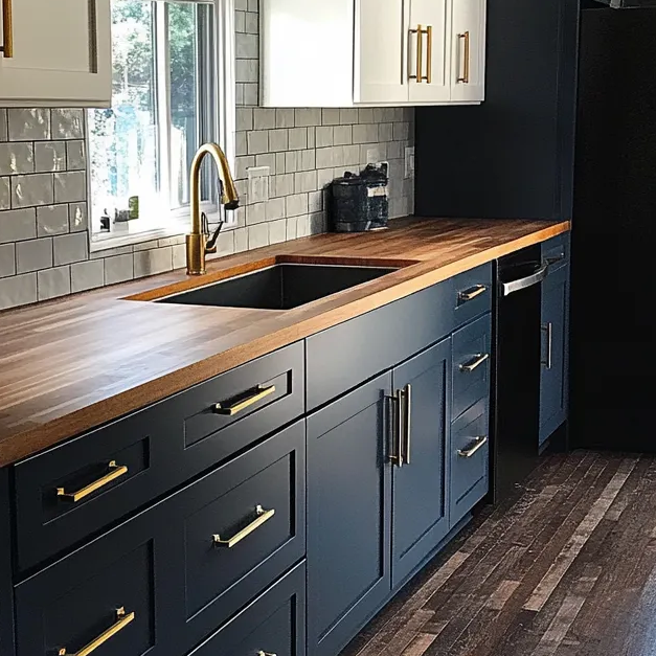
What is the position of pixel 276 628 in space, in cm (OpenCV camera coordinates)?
(-11, 61, 264)

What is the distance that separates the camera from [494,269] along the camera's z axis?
4147 mm

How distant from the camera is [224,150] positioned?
3.83 m

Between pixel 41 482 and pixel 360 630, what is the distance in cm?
156

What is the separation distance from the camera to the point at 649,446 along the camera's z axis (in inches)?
199

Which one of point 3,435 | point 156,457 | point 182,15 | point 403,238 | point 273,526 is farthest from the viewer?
point 403,238

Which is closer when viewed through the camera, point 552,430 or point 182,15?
point 182,15

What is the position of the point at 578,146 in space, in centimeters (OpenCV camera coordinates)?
(96, -70, 497)

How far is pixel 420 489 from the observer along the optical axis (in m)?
3.51

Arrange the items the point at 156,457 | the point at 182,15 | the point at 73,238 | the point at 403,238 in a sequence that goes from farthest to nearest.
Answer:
the point at 403,238, the point at 182,15, the point at 73,238, the point at 156,457

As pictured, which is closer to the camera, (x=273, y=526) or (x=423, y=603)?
(x=273, y=526)

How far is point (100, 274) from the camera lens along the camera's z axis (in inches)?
127

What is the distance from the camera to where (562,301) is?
4951 mm

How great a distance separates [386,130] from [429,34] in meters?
0.65

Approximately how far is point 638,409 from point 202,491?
3136mm

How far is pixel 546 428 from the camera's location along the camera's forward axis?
4.80 meters

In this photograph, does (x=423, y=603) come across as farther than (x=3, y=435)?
Yes

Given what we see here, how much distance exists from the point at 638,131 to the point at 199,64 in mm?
1919

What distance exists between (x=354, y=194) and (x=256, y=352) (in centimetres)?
212

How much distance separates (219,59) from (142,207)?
0.56 metres

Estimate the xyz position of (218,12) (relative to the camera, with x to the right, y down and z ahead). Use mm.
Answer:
(-324, -934, 3742)

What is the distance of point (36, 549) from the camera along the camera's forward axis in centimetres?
179

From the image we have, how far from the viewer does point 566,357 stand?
5.05 meters
